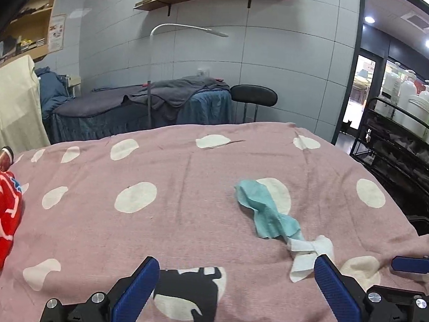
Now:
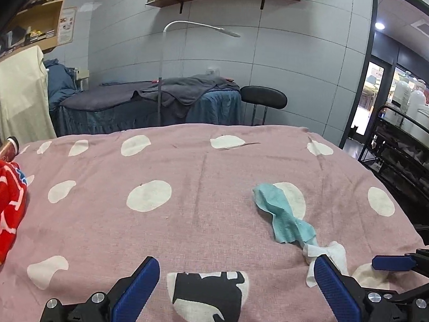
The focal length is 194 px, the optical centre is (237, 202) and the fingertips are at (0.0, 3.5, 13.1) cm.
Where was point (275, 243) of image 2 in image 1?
[257, 239]
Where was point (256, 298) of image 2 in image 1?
[234, 293]
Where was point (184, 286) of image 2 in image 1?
[163, 282]
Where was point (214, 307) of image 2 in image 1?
[192, 302]
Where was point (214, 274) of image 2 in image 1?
[192, 270]
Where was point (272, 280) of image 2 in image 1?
[251, 275]
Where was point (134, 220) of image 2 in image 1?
[121, 221]
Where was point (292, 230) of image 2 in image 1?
[275, 225]
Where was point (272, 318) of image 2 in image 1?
[250, 313]
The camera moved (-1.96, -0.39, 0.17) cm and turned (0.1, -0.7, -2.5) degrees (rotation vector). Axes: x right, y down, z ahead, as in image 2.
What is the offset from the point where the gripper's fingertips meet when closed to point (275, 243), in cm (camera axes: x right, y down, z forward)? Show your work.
Same point in image 1: (257, 239)
Lens distortion: small
Without the rotation = (257, 239) rotated by (-0.1, 0.7, 2.5) degrees = (258, 240)
Disparity in x = 258 - 275 = -17 px
Pixels from centre = 258 - 237 = 21 px
Depth = (focal length · move right - pixels from centre · move ahead) / disparity = (194 · (-1.96) - 21 · 0.17) / (-17) = (-380.24 - 3.57) / (-17) = -383.81 / (-17) = 22.6 cm
Right of the camera ≈ 4.6 cm
Down from the camera ≈ 5.0 cm
Offset = (right, down, depth) - fingertips = (4.6, 5.0, 22.6) - (0.0, 3.5, 13.1) = (4.6, 1.5, 9.5) cm
Between the fingers? no
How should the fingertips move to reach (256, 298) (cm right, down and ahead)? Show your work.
Same point in image 1: (234, 293)
Lens distortion: too large to triangulate
Depth ≈ 14.0 cm
Right of the camera ≈ 1.6 cm
Down from the camera ≈ 7.7 cm
Offset = (right, down, depth) - fingertips = (1.6, 7.7, 14.0) - (0.0, 3.5, 13.1) = (1.6, 4.2, 0.9) cm
Between the fingers? no
